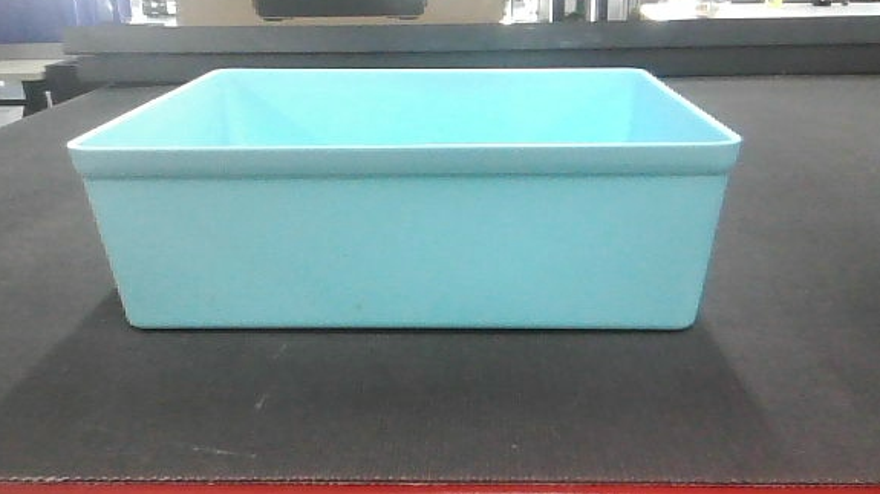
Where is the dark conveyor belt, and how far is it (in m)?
(814, 328), 0.394 m
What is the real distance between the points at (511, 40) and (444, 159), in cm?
79.0
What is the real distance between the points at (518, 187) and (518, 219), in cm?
1.6
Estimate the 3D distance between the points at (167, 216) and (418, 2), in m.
0.83
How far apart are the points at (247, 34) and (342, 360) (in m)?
0.88
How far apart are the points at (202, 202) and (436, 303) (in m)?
0.13
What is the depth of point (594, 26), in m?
1.07
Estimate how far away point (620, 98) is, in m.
0.56
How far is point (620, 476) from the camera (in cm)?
28.4
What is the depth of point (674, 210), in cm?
35.9
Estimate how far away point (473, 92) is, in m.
0.57
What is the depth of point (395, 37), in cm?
109.1
